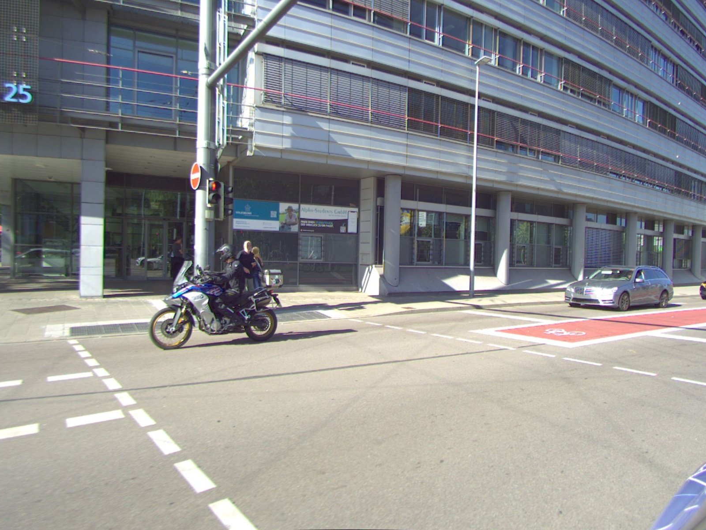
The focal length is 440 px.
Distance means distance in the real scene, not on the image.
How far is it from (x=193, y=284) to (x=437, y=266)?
12.0 metres

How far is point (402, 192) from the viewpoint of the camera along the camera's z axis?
17035 millimetres

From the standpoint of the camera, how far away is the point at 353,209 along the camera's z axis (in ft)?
55.3

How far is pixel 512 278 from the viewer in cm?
1942

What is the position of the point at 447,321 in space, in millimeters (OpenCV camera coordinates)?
(2283, 1311, 10610)

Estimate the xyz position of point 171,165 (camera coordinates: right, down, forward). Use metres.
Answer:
(-6.77, -3.57, 16.27)

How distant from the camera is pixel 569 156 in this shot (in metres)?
20.4

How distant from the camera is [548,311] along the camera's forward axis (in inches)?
521

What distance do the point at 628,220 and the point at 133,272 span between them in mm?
27860

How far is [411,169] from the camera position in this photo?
620 inches

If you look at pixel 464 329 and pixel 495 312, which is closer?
pixel 464 329

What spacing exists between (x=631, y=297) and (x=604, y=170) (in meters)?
9.96

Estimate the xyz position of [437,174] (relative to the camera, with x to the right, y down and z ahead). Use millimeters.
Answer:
(3134, -3242, 16263)

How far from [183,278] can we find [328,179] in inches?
388

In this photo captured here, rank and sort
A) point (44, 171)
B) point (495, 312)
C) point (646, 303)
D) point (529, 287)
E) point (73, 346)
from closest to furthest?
point (73, 346), point (495, 312), point (44, 171), point (646, 303), point (529, 287)

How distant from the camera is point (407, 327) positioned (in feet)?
31.7

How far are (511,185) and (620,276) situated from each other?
18.0 feet

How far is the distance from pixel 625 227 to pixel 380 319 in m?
21.5

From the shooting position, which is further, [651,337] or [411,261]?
[411,261]

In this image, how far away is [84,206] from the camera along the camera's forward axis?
12.6 metres

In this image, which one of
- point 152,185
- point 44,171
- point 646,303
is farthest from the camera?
point 152,185

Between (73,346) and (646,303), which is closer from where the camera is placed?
(73,346)

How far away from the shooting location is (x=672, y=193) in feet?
89.4
